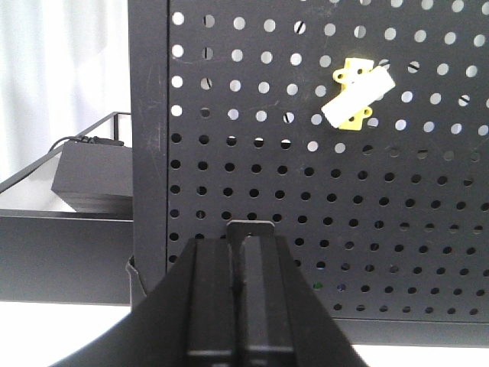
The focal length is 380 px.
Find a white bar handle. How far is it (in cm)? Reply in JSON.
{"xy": [357, 96], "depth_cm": 19.3}
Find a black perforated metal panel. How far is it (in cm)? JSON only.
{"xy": [148, 115], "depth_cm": 20.8}
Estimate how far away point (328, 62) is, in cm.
20.2
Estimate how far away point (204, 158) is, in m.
0.22
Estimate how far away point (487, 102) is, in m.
0.21
